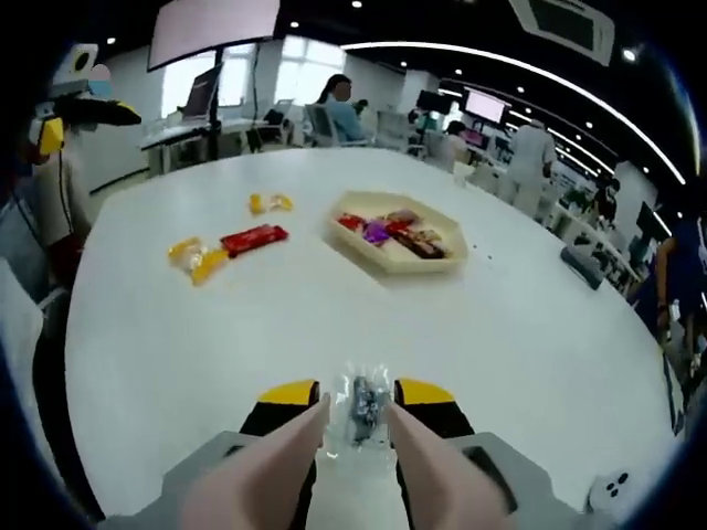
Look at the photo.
In this picture, how far from the camera is the surface at x=173, y=316?

Close to 0.240 m.

Distance of the surface at x=245, y=96 from the lens?

It's 3.259 m away.

Estimate the camera's range to the surface at x=236, y=349.

About 0.221 m from the camera.

Need depth of the surface at x=485, y=330 from the camera.

Somewhere near 0.276 m.

The surface at x=181, y=303 vs the surface at x=485, y=385, which is nearer the lens?

It's the surface at x=485, y=385.

From this vantage point, how far off is the surface at x=382, y=204?

Estimated at 0.529 m.

